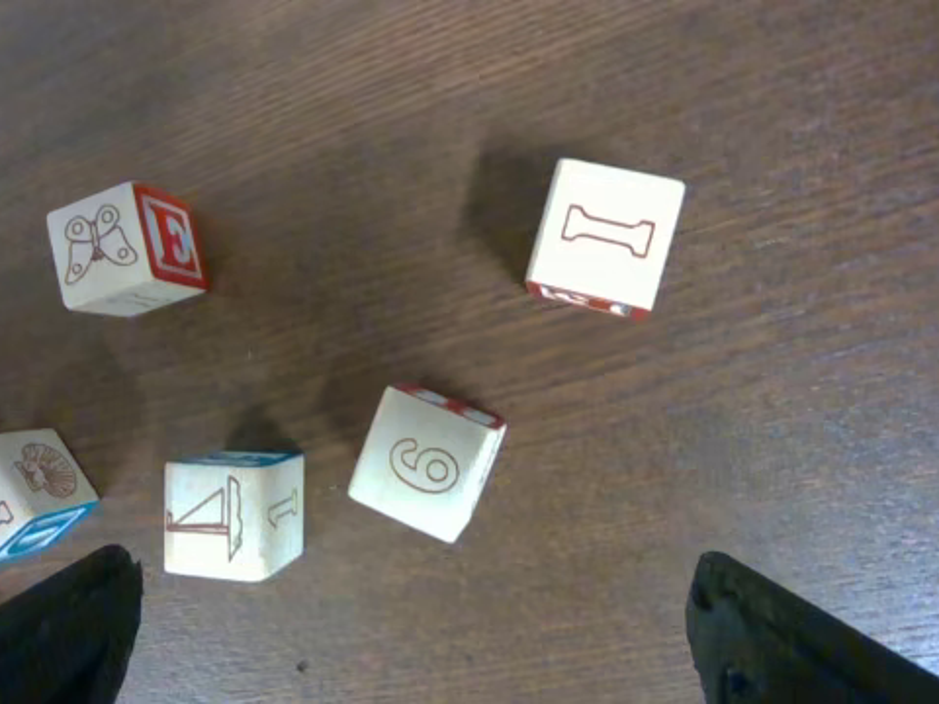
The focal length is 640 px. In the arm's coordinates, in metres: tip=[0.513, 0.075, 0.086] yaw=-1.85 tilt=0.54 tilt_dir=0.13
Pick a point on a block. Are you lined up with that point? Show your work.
Block: pixel (437, 439)
Where the gripper would land: (471, 507)
Offset right in the image ≈ -0.009 m
Offset up in the image ≈ 0.016 m
Image right, in the arm's axes = (cos(yaw), sin(yaw)) = (cos(-1.85), sin(-1.85)) = (-0.276, -0.961)
Image up, in the arm's axes = (-sin(yaw), cos(yaw)) = (0.961, -0.276)
Move = offset right × image right + offset up × image up = -0.009 × (-0.276, -0.961) + 0.016 × (0.961, -0.276) = (0.018, 0.004) m
New position = tip + move = (0.513, 0.075) + (0.018, 0.004) = (0.531, 0.079) m
Length of the move = √(0.018² + 0.004²) = 0.018 m
Lined up (within 0.02 m)? 0.018 < 0.02, so yes
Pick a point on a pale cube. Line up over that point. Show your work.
Pale cube: pixel (128, 255)
Where the gripper would land: (471, 507)
Offset right in the image ≈ -0.098 m
Offset up in the image ≈ 0.067 m
Image right, in the arm's axes = (cos(yaw), sin(yaw)) = (cos(-1.85), sin(-1.85)) = (-0.276, -0.961)
Image up, in the arm's axes = (-sin(yaw), cos(yaw)) = (0.961, -0.276)
Move = offset right × image right + offset up × image up = -0.098 × (-0.276, -0.961) + 0.067 × (0.961, -0.276) = (0.091, 0.076) m
New position = tip + move = (0.513, 0.075) + (0.091, 0.076) = (0.604, 0.151) m
Length of the move = √(0.091² + 0.076²) = 0.119 m
Already lined up (within 0.02 m)? 0.119 ≥ 0.02, so no
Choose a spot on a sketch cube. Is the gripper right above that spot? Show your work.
Sketch cube: pixel (10, 497)
Where the gripper would land: (471, 507)
Offset right in the image ≈ -0.137 m
Offset up in the image ≈ -0.004 m
Image right, in the arm's axes = (cos(yaw), sin(yaw)) = (cos(-1.85), sin(-1.85)) = (-0.276, -0.961)
Image up, in the arm's axes = (-sin(yaw), cos(yaw)) = (0.961, -0.276)
Move = offset right × image right + offset up × image up = -0.137 × (-0.276, -0.961) + (-0.004) × (0.961, -0.276) = (0.034, 0.133) m
New position = tip + move = (0.513, 0.075) + (0.034, 0.133) = (0.547, 0.208) m
Length of the move = √(0.034² + 0.133²) = 0.137 m
Lined up (within 0.02 m)? 0.137 ≥ 0.02, so no
